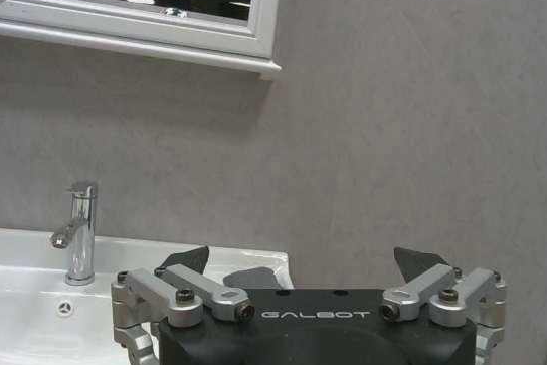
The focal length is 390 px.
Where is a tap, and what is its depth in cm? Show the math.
Location: (82, 197)
Edge pixels: (71, 284), (75, 183)
Span in pixels = √((75 - 71)² + (284 - 183)²) = 101 px
True span ≈ 19.5 cm
Distance from the camera = focal length · true span / span in pixels = 390 · 19.5 / 101 = 75.3 cm
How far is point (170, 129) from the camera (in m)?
0.81
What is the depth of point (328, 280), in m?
0.89
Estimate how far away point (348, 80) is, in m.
0.85
